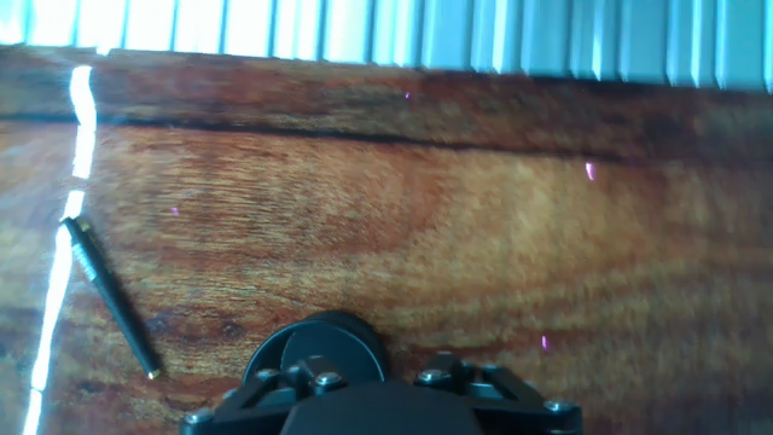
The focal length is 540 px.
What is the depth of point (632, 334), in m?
0.421
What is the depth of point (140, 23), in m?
0.442
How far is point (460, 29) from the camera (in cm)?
44.1
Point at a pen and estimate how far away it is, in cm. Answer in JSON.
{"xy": [92, 260], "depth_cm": 42.1}
